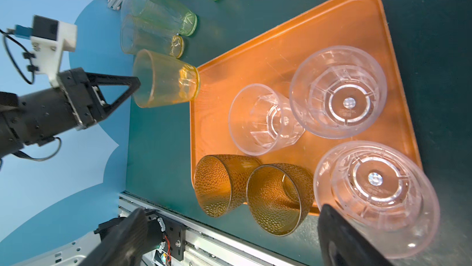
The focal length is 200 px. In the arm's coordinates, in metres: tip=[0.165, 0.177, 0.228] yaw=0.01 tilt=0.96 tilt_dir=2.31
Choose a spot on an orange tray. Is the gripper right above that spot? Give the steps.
Orange tray: at (348, 21)
Going straight down, the gripper lands at: (320, 179)
Gap right in the picture ≈ 0.028 m
Gap up in the picture ≈ 0.187 m
Picture right, in the arm's axes = (cos(yaw), sin(yaw)) = (cos(0.01), sin(0.01)) = (1.000, 0.010)
Picture up, in the arm's axes = (-sin(yaw), cos(yaw)) = (-0.010, 1.000)
Move = gap right × picture right + gap up × picture up = 0.028 × (1.000, 0.010) + 0.187 × (-0.010, 1.000) = (0.026, 0.187) m
Target = tip + move = (0.165, 0.177) + (0.026, 0.187) = (0.191, 0.364) m
Length of the move = √(0.026² + 0.187²) = 0.189 m
Lined up (within 0.02 m)? 0.189 ≥ 0.02, so no
